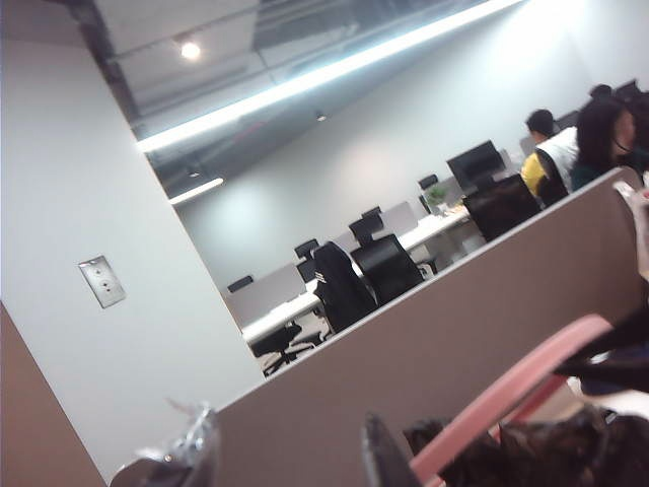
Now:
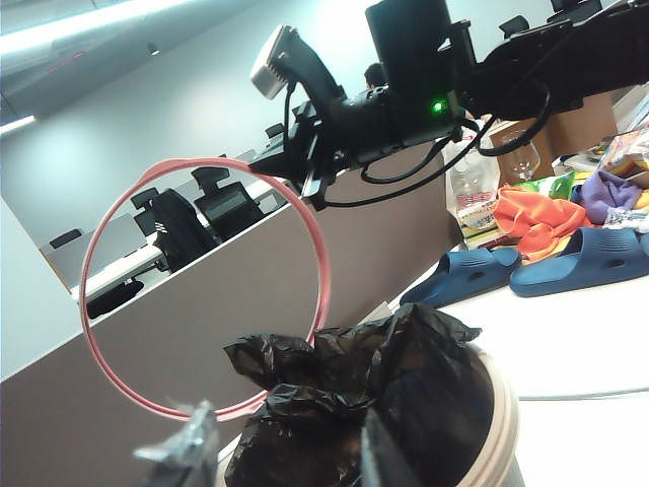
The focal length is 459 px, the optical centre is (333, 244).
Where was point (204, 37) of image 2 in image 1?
[364, 100]
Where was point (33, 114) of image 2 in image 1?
[222, 176]
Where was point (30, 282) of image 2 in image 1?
[213, 324]
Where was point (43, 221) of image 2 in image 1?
[224, 268]
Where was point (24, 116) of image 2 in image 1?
[215, 178]
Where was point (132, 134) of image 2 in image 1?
[298, 191]
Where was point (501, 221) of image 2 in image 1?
out of view
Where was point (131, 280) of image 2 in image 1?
[291, 324]
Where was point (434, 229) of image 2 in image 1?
[623, 296]
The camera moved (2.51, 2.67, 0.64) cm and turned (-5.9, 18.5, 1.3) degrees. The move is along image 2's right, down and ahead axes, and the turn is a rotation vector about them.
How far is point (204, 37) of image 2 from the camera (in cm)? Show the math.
In image 1: (364, 100)
Lens distortion: small
With the camera's turn undone = (364, 100) rotated by (5.9, -18.5, -1.3) degrees = (207, 41)
Parallax in y = 41 - 37 = 4 px, too small to triangulate
Estimated depth ≈ 560.0 cm
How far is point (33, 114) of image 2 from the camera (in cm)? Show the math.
In image 1: (222, 176)
Lens distortion: small
With the camera's turn undone = (222, 176) rotated by (5.9, -18.5, -1.3) degrees = (38, 117)
Parallax in x = 38 - 33 = 5 px, too small to triangulate
Estimated depth ≈ 509.7 cm
